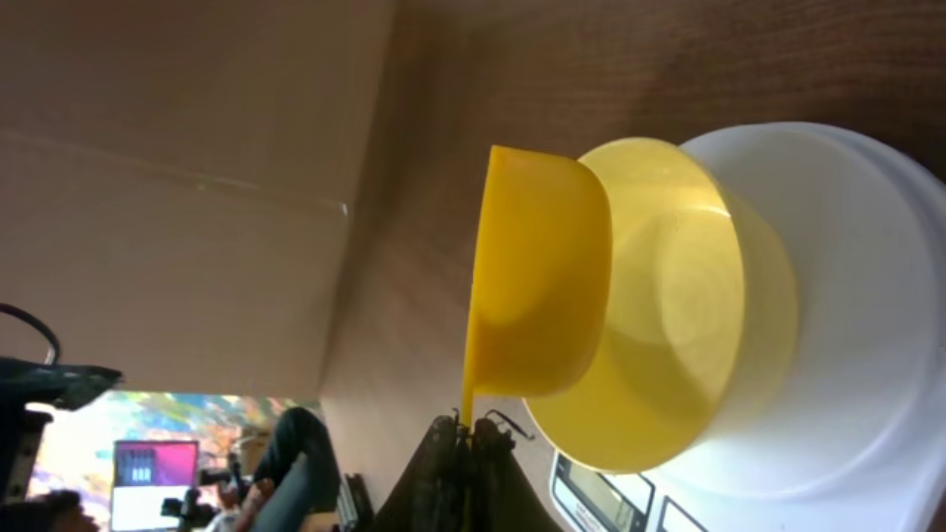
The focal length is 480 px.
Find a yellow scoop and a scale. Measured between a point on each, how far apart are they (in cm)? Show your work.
Yellow scoop: at (543, 238), depth ≈ 9.9 cm
Scale: at (832, 466), depth ≈ 14.4 cm
Offset across the image ≈ 11.6 cm
Depth offset = 14.4 - 9.9 = 4.5 cm
Straight-line distance = √(offset across the image² + depth offset²) = √(11.6² + 4.5²) = 12.4 cm
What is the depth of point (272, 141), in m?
0.834
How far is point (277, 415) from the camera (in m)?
2.496
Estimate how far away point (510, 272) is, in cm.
9.7
